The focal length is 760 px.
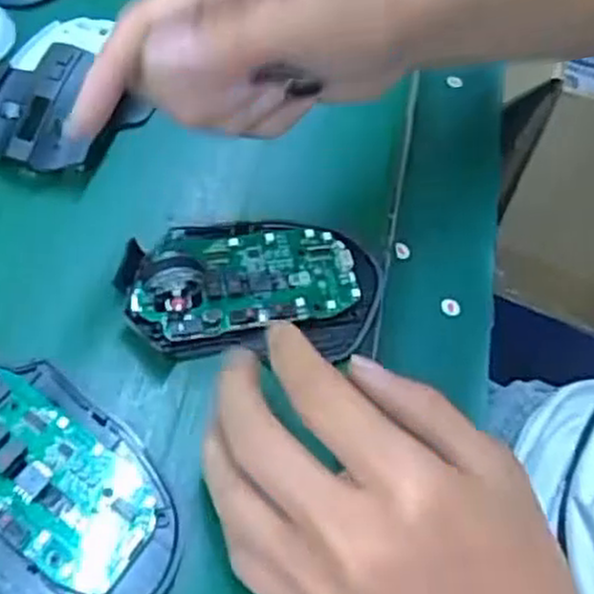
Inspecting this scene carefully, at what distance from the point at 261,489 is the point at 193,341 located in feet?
0.294

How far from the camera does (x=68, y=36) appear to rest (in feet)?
1.215

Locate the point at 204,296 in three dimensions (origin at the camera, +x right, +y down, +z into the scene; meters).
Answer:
(-0.041, -0.001, 0.329)

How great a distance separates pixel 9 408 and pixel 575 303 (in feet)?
1.598

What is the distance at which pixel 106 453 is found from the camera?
0.292 meters

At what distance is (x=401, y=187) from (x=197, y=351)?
0.132m

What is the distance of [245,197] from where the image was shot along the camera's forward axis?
1.287 ft

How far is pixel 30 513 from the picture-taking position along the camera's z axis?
273mm

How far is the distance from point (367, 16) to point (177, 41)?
2.70 inches

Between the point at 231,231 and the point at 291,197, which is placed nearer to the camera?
the point at 231,231

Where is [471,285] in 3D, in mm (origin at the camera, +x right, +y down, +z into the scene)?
(80, -7, 367)

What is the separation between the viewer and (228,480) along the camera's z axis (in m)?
0.257

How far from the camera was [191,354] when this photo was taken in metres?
0.322

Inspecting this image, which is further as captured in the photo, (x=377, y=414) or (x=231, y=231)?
(x=231, y=231)

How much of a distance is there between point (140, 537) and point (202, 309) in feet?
0.309

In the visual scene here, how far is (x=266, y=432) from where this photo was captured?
0.254 metres

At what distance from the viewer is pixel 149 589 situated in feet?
0.896

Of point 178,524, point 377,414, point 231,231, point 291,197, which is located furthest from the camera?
point 291,197

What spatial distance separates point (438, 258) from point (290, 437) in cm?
15.2

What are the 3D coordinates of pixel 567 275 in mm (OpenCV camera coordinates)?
(213, -20, 637)

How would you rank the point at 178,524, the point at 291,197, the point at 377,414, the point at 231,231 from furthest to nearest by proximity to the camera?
the point at 291,197
the point at 231,231
the point at 178,524
the point at 377,414

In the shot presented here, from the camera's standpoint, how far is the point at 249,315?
12.82 inches
